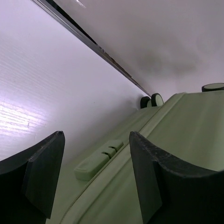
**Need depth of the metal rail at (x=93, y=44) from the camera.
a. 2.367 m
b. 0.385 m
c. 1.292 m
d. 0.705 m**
b.

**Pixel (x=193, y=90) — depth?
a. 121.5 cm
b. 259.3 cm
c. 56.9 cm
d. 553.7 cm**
c.

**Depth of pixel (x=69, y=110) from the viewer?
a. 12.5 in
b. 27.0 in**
a.

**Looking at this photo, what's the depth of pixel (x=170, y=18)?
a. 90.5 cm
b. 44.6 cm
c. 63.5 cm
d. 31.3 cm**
d.

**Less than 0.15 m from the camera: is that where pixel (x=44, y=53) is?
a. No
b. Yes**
a.

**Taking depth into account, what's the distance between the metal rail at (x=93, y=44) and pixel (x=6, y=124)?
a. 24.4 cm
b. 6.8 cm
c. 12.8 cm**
a.

